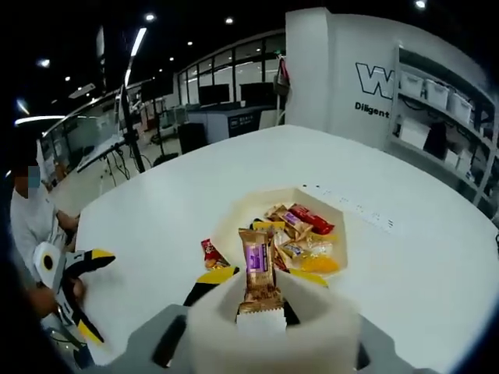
**Question:** From this photo, how wide is the purple label at 255,252? Answer in centimeters. Return JSON.
**Answer:** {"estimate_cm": 1.7}

**Question:** Find the depth of the purple label at 255,252. Answer in centimeters. Return JSON.
**Answer:** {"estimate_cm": 13.9}

**Question:** Not the pixel distance, the real one: how far is the red snack at 323,227 from the purple label at 255,252? Answer in centimeters. Return JSON.
**Answer:** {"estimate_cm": 16.4}

